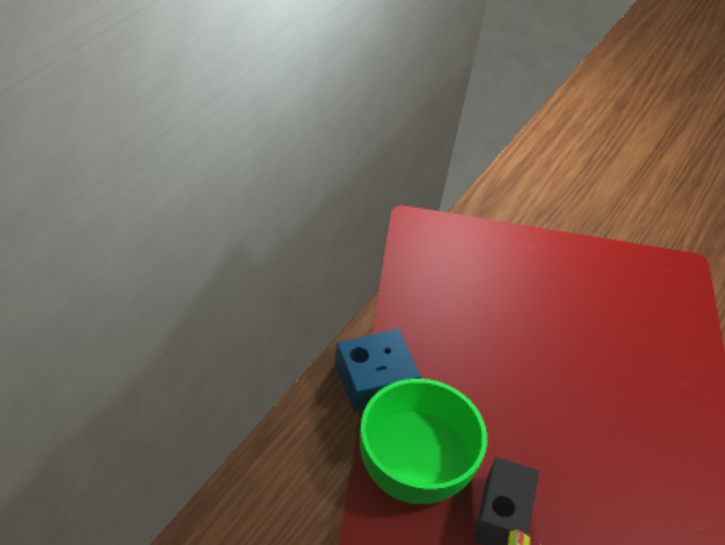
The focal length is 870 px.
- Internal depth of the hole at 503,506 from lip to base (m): 0.023 m
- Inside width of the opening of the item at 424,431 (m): 0.098 m
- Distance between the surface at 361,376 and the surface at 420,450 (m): 0.082 m
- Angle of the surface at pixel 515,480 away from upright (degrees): 90°
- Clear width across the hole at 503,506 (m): 0.019 m
